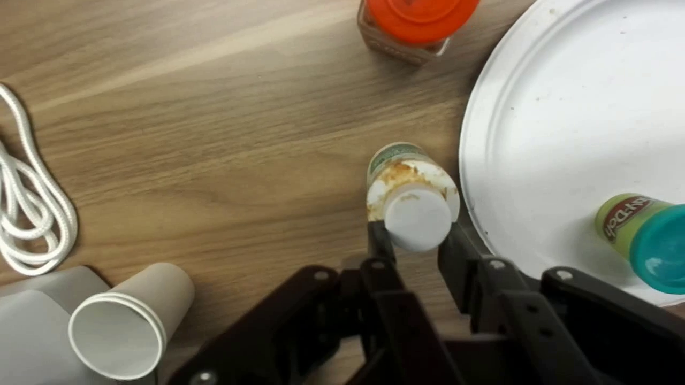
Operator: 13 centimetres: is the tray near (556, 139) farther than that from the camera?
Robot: yes
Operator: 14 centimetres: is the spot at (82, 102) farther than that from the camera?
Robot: yes
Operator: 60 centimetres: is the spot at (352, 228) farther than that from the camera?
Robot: no
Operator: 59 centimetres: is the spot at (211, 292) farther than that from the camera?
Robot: no
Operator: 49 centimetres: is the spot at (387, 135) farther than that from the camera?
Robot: no
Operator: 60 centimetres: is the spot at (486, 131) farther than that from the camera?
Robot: no
